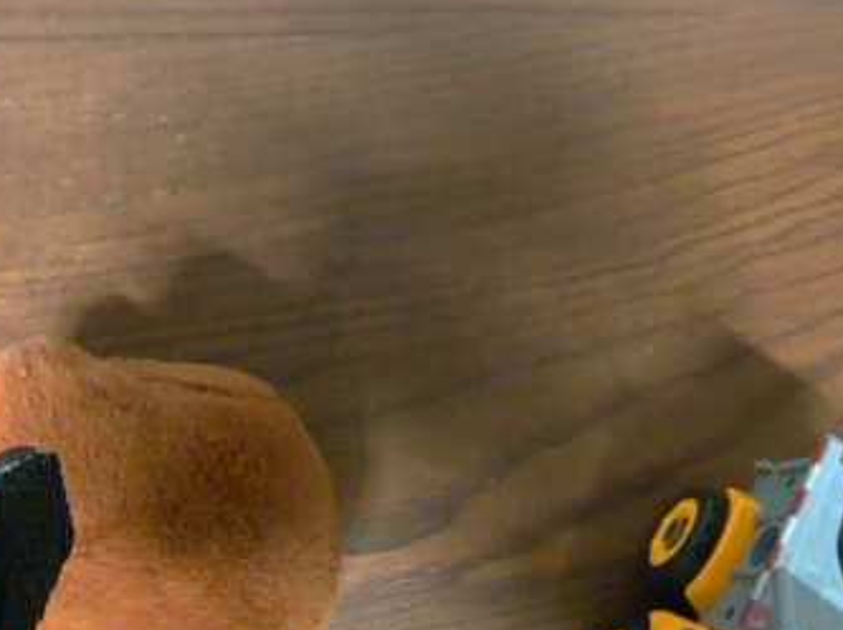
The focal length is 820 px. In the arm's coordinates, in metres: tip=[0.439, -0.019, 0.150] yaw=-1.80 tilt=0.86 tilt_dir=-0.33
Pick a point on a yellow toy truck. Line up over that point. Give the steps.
Yellow toy truck: pixel (755, 580)
Where the gripper would land: (379, 567)
Gap right in the picture ≈ 0.087 m
Gap up in the picture ≈ -0.003 m
Picture right, in the arm's axes = (cos(yaw), sin(yaw)) = (cos(-1.80), sin(-1.80)) = (-0.227, -0.974)
Picture up, in the arm's axes = (-sin(yaw), cos(yaw)) = (0.974, -0.227)
Move = gap right · picture right + gap up · picture up = 0.087 · (-0.227, -0.974) + (-0.003) · (0.974, -0.227) = (-0.023, -0.084) m
Goal = tip + move = (0.439, -0.019) + (-0.023, -0.084) = (0.416, -0.103) m
Distance to move = √((-0.023)² + (-0.084)²) = 0.087 m
Lined up before the move (within 0.02 m)? 0.087 ≥ 0.02, so no
